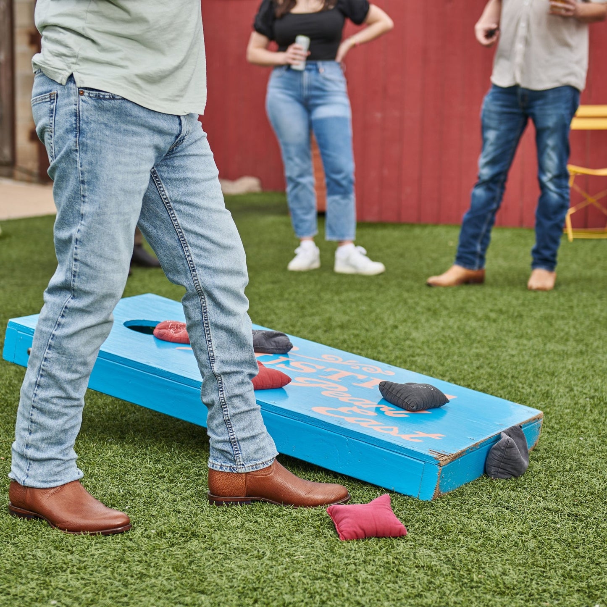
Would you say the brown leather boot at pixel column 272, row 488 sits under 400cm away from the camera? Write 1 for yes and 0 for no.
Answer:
1
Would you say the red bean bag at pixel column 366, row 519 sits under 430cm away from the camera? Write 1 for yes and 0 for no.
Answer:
1
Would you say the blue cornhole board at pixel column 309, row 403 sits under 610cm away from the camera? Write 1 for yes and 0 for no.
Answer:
1
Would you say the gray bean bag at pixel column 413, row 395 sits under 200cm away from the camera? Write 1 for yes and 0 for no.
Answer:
0
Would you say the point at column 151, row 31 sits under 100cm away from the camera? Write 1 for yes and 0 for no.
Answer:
0
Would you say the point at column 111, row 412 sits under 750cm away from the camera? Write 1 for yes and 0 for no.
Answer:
1
